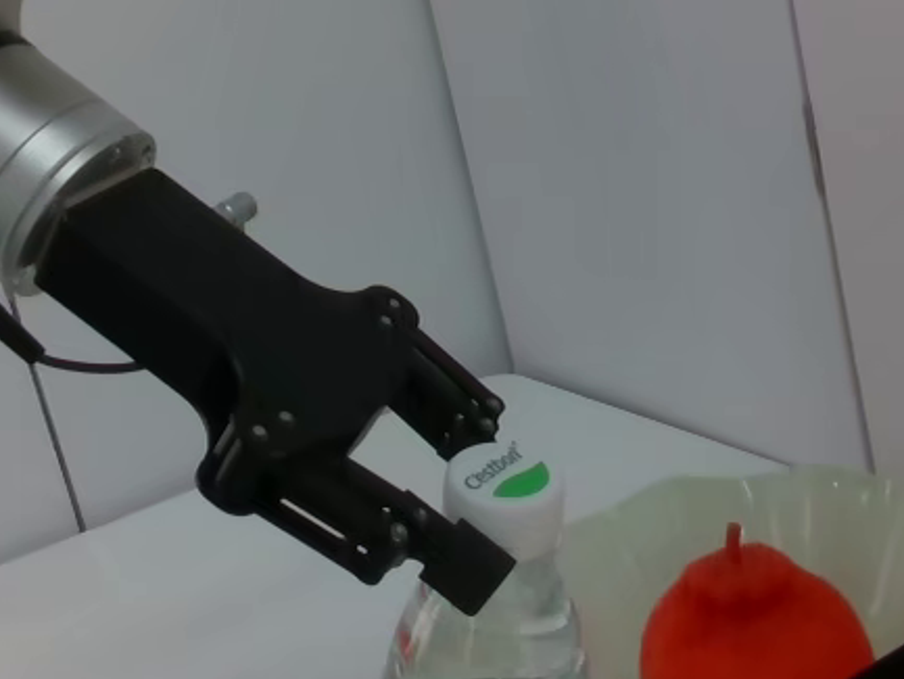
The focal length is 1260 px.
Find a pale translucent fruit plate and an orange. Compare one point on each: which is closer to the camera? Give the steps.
Pale translucent fruit plate: at (873, 531), depth ≈ 54.6 cm
Orange: at (752, 638), depth ≈ 46.0 cm
Compare the depths: 46.0 < 54.6
Closer: orange
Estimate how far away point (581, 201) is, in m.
0.829
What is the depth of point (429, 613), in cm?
36.6
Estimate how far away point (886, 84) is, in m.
0.566
